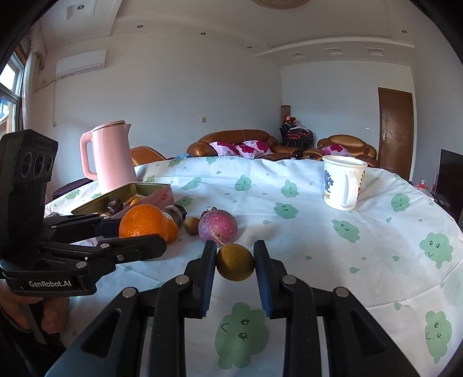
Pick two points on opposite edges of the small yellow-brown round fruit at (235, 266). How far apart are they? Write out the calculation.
Real size ≈ 2.5 cm
Edge pixels: (235, 243), (235, 281)
Size in the image = 281 - 243 = 38 px
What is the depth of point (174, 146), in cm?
270.7
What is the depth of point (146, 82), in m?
2.065
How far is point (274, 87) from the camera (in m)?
3.880
